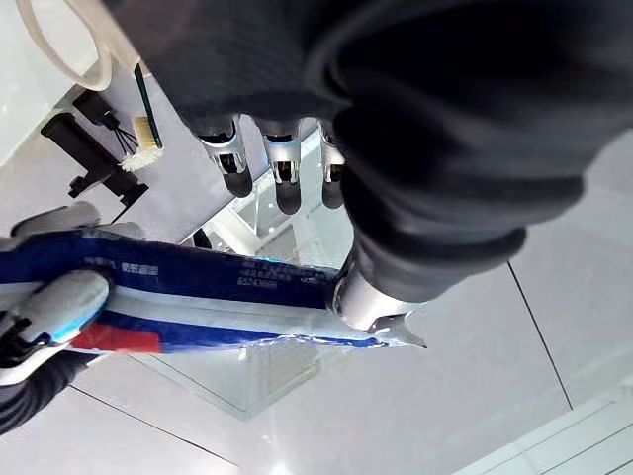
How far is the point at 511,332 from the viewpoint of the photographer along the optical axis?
3.392 feet

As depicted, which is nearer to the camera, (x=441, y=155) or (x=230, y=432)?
(x=441, y=155)

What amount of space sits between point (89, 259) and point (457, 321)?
1072mm

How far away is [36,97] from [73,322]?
22.74 inches

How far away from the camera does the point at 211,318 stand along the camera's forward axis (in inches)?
4.49

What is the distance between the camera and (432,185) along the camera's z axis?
0.069 m

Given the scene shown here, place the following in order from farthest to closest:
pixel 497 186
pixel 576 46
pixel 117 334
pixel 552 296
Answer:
1. pixel 552 296
2. pixel 117 334
3. pixel 497 186
4. pixel 576 46

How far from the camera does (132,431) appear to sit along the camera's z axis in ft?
3.449

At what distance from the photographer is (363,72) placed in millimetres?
62

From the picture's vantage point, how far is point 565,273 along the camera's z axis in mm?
945

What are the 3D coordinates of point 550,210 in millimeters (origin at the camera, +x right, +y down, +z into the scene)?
(52, -9, 68)

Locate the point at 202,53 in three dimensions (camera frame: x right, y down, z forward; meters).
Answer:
(-0.027, -0.043, 0.065)

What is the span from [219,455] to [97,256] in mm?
1415

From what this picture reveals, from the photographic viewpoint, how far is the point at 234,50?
0.065 meters

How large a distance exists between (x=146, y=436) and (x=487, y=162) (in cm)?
139.5

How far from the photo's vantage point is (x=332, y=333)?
110mm

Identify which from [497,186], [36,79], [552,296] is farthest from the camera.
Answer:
[552,296]

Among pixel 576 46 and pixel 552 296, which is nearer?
pixel 576 46

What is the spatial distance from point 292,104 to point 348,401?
4.010ft

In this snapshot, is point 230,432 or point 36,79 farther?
point 230,432

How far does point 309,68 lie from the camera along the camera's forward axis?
0.066 m

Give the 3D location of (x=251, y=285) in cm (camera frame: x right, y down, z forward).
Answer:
(-2.8, 1.4, 11.7)

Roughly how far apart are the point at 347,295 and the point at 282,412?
47.60 inches
